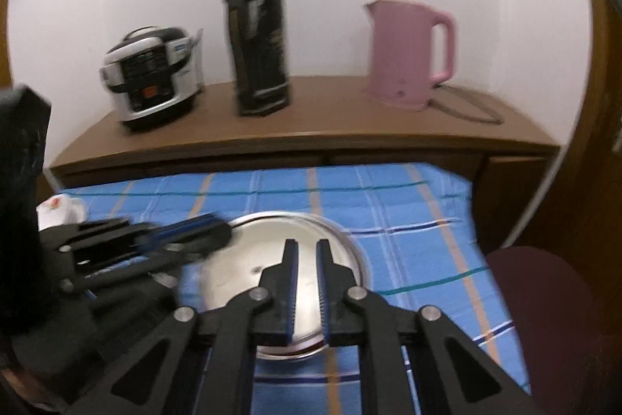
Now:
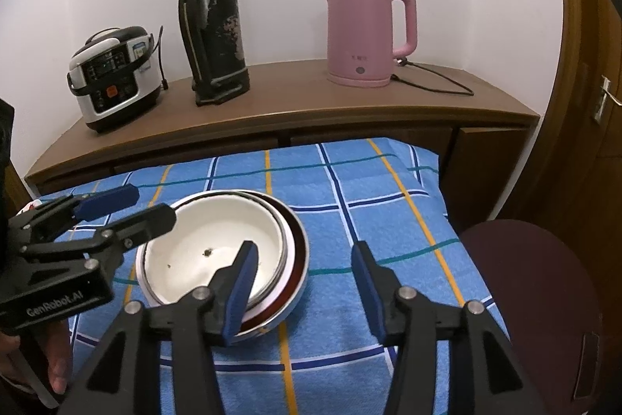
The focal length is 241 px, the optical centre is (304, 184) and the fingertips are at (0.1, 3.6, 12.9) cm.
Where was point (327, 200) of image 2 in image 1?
[369, 225]
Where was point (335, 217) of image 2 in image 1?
[376, 242]
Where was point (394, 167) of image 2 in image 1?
[430, 195]
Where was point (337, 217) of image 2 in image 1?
[377, 243]
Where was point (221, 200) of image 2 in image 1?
[276, 223]
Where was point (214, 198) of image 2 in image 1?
[270, 220]
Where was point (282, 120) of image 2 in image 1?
[326, 140]
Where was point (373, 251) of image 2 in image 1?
[410, 276]
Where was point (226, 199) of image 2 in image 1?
[281, 223]
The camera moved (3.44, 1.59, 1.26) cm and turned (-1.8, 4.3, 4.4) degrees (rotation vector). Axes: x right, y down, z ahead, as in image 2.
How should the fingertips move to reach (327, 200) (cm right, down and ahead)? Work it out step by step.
Match in image 1: (369, 225)
Lens distortion: too large to triangulate
Depth ~ 27.1 cm
Right of the camera = (x - centre x) * depth / focal length = (327 - 304) * 27.1 / 241 = 2.6 cm
Down from the camera = (y - centre y) * depth / focal length = (200 - 184) * 27.1 / 241 = 1.8 cm
From the fingertips = (right, down, depth) - fingertips = (2.6, 1.8, 27.1) - (0.1, 3.6, 12.9) = (2.5, -1.8, 14.2) cm
Between the fingers? no
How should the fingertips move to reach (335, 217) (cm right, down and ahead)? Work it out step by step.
Match in image 1: (376, 242)
Lens distortion: too large to triangulate
Depth ~ 25.2 cm
Right of the camera = (x - centre x) * depth / focal length = (335 - 304) * 25.2 / 241 = 3.2 cm
Down from the camera = (y - centre y) * depth / focal length = (217 - 184) * 25.2 / 241 = 3.5 cm
From the fingertips = (right, down, depth) - fingertips = (3.2, 3.5, 25.2) - (0.1, 3.6, 12.9) = (3.1, -0.1, 12.3) cm
Between the fingers? no
